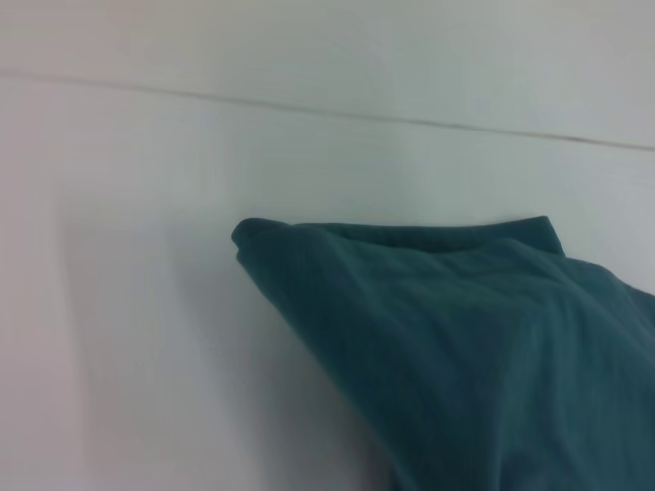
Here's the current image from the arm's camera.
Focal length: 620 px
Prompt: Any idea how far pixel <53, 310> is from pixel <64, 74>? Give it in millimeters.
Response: ~117mm

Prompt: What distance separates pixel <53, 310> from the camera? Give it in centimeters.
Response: I'd say 23cm.

